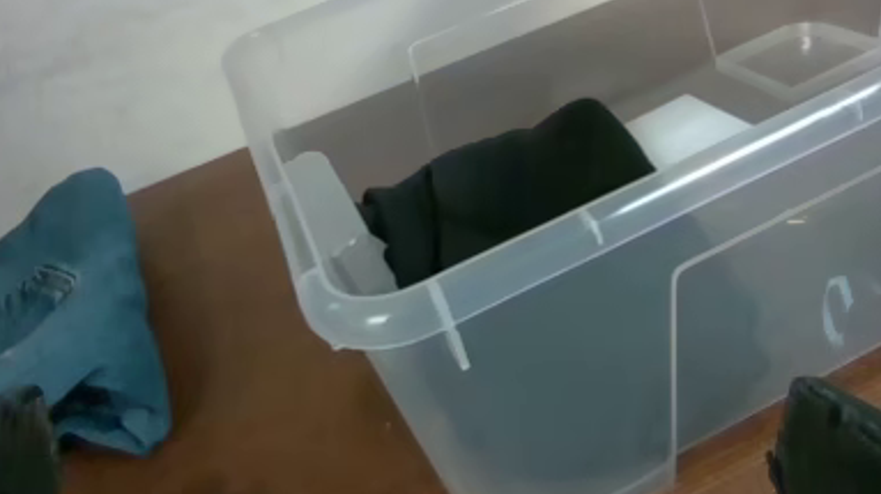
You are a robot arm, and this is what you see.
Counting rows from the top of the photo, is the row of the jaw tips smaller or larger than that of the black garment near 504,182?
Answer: larger
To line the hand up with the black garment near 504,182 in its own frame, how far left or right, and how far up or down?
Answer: 4.1 centimeters to the right / 10.6 centimeters down
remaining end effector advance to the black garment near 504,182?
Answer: 26.5 centimeters
